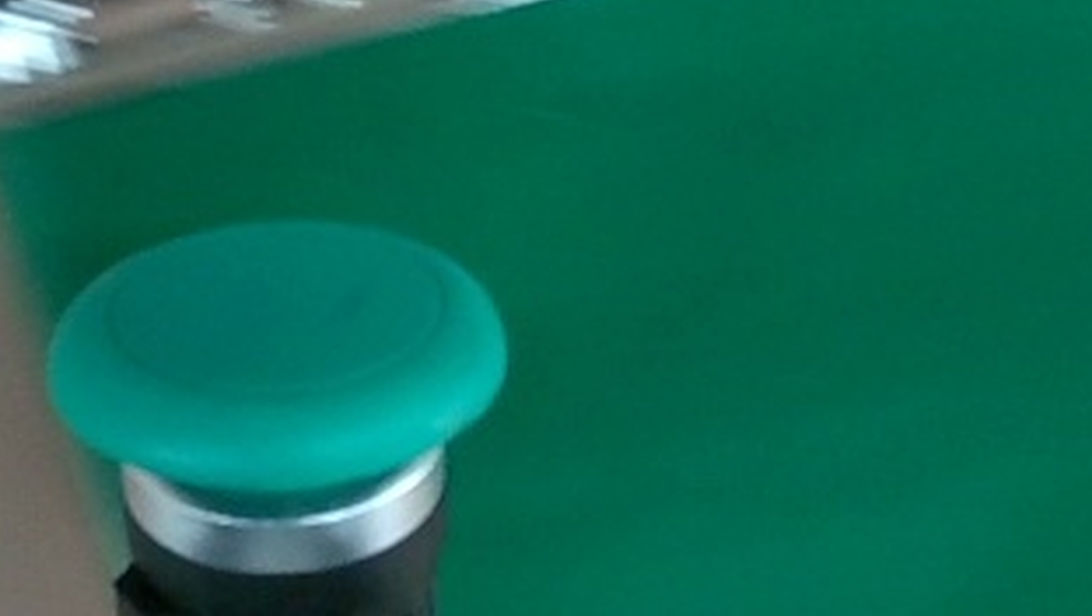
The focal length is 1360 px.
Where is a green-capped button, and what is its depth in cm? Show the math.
Position in the image: (285, 358)
Endpoints: (50, 358), (502, 358)
Span in the image = 502 - 50 = 452 px
Physical span ≈ 4.2 cm
Distance from the camera = focal length · physical span / span in the image = 1360 · 4.2 / 452 = 12.6 cm
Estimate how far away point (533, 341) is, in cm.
21.8
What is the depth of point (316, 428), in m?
0.12
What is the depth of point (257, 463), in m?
0.11
